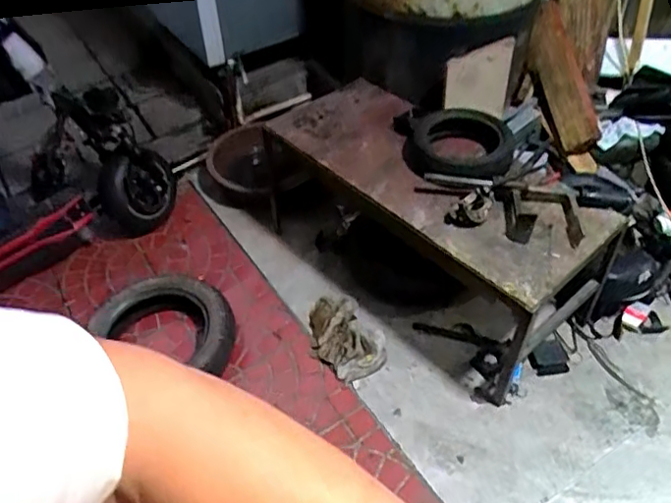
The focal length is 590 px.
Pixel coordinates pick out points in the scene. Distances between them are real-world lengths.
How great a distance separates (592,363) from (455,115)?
0.69 meters

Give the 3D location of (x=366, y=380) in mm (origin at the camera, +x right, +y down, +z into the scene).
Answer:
(74, 303, 1384)

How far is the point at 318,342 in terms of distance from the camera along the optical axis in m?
1.46

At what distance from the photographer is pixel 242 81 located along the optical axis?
206.7cm

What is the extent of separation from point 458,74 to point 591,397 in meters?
0.90

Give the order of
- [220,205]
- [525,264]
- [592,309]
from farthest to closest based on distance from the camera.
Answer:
[220,205] → [592,309] → [525,264]

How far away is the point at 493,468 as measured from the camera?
49.61 inches

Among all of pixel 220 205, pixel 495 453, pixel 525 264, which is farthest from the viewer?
pixel 220 205

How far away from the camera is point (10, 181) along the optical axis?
182.7cm

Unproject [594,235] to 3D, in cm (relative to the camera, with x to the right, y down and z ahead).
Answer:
(52.6, -3.3, 119.8)

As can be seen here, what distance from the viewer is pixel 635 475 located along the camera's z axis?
1.24 meters

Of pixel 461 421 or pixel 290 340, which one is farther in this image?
pixel 290 340

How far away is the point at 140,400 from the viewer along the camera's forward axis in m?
0.27

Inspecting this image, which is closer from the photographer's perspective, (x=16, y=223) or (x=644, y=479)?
(x=644, y=479)

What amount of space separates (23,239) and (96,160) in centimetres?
36.9

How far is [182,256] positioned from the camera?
171.4 cm

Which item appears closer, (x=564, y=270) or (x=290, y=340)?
(x=564, y=270)

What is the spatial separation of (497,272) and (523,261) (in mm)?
58

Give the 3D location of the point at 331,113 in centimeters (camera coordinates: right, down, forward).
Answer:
(-1.0, -36.3, 155.1)

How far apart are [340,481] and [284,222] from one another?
1483 mm

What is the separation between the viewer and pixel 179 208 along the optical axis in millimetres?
1751

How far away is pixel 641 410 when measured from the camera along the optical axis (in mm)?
1347

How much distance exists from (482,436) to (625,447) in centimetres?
30.6
